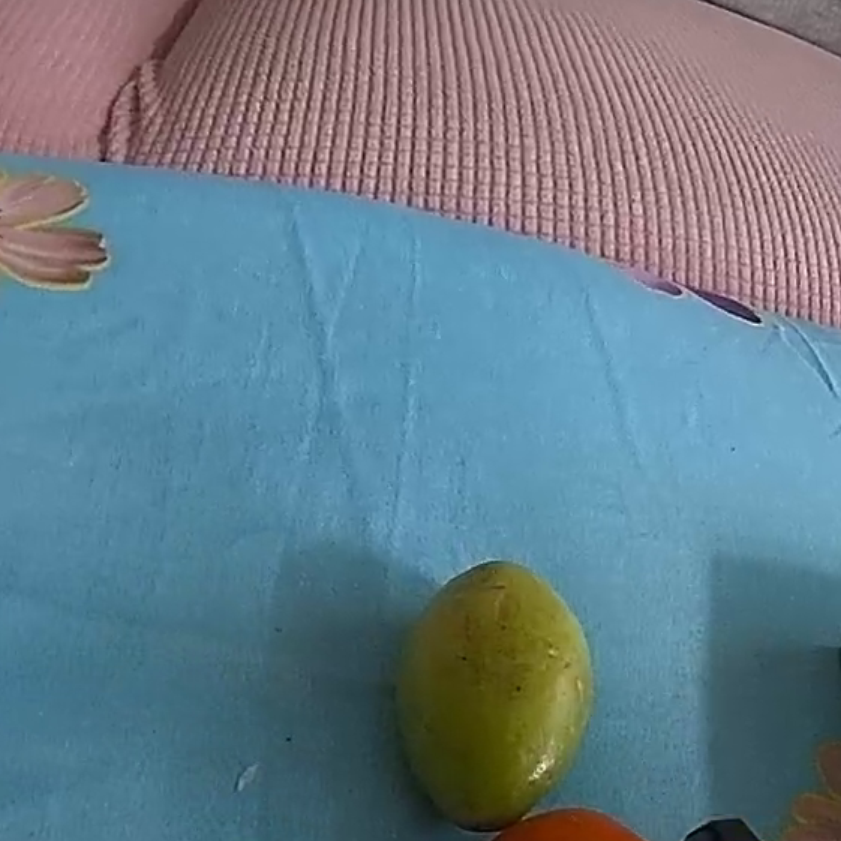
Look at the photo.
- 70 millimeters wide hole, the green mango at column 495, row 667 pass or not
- yes
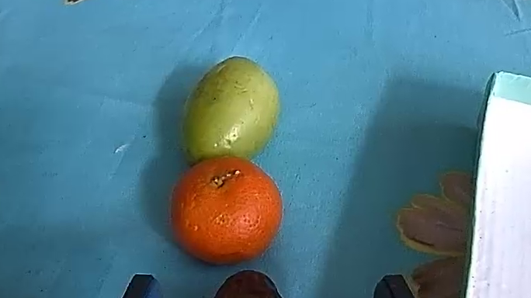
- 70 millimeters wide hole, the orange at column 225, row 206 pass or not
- yes
